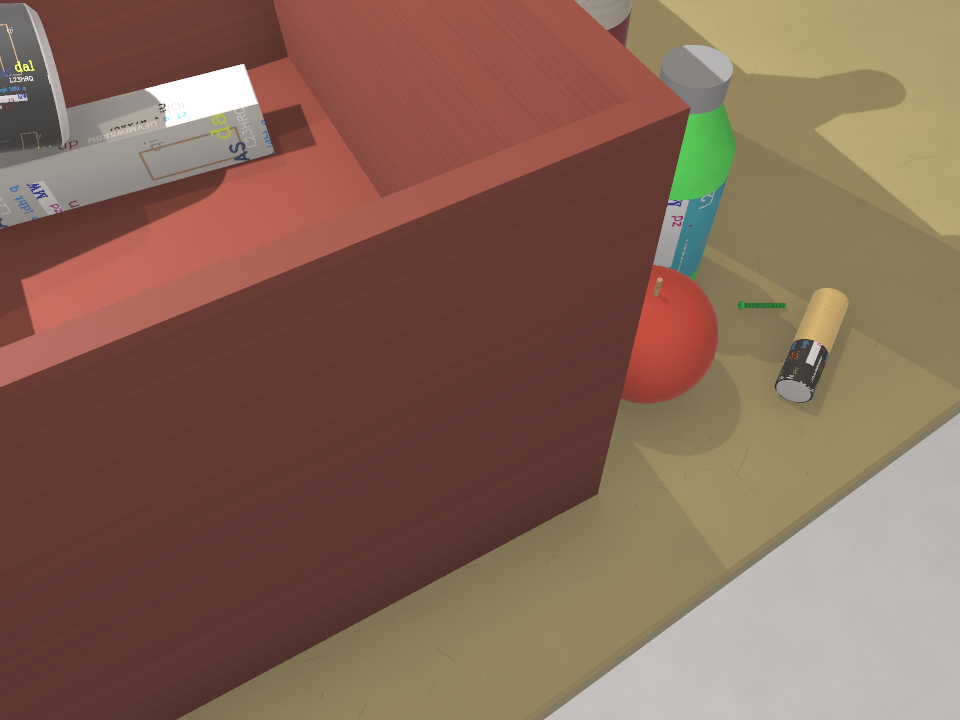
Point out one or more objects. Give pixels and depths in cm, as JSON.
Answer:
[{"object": "bolt", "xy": [760, 305], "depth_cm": 41.5}]

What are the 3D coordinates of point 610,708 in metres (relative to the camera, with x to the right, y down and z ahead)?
(0.176, 0.471, 1.035)

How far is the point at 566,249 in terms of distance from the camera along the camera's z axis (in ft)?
0.643

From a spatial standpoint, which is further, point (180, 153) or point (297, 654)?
point (180, 153)

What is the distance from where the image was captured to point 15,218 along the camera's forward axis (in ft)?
1.514

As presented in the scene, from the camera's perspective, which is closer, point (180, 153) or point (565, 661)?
point (565, 661)

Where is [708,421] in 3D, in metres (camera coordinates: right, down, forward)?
(0.113, 0.031, 0.380)

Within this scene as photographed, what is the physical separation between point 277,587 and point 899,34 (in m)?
0.562

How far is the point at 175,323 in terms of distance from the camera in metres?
0.149

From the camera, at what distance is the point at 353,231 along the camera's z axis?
0.159m

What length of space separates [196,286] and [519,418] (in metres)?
0.131

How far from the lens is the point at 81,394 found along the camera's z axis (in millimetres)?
151

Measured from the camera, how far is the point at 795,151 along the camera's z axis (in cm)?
48.5

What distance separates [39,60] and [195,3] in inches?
5.30

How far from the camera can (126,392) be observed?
157 millimetres

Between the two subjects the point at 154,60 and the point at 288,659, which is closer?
the point at 288,659

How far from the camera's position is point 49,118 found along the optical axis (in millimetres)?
404

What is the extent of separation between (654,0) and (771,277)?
27.5 centimetres
